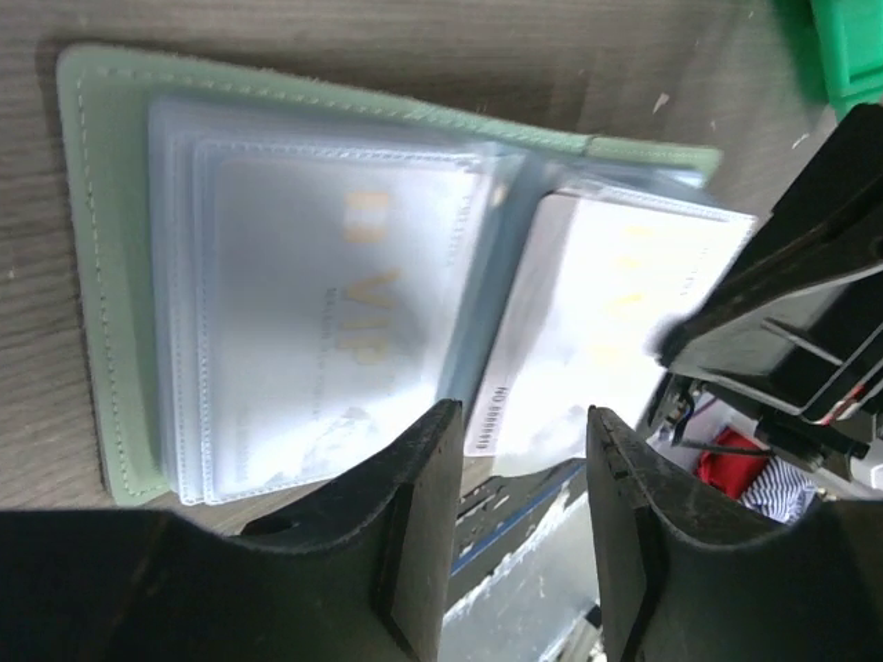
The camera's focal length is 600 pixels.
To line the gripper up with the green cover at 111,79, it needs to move 6.7 cm left.
